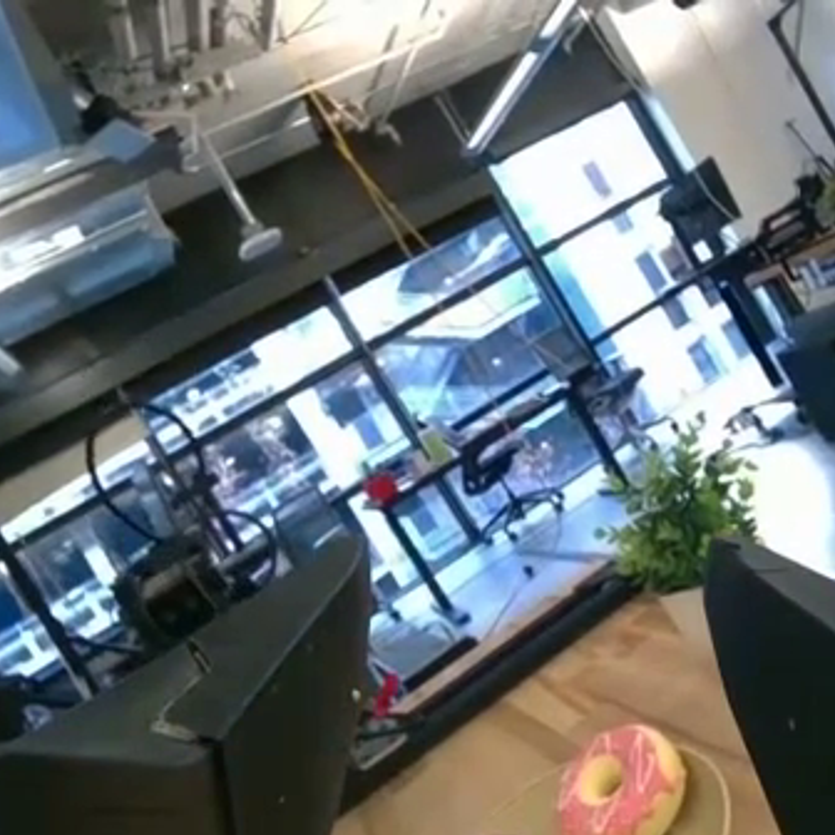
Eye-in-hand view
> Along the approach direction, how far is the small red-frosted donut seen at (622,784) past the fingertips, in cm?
26.2 cm
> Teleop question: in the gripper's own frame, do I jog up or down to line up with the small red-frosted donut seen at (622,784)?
down
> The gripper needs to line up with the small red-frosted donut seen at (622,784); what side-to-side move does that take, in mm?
right 70 mm
